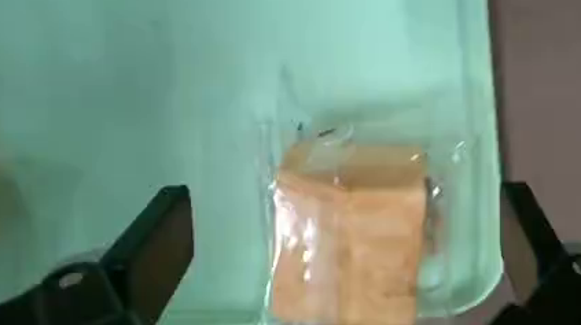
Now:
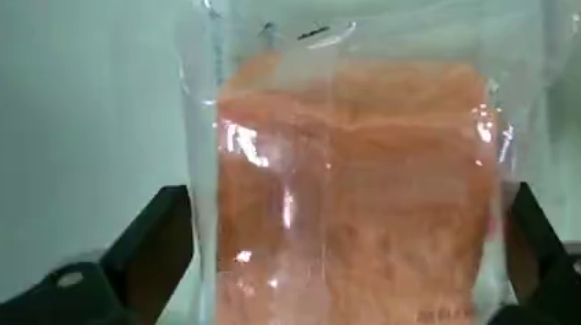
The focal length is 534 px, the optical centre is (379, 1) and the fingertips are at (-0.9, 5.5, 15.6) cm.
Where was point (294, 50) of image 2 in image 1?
[317, 145]
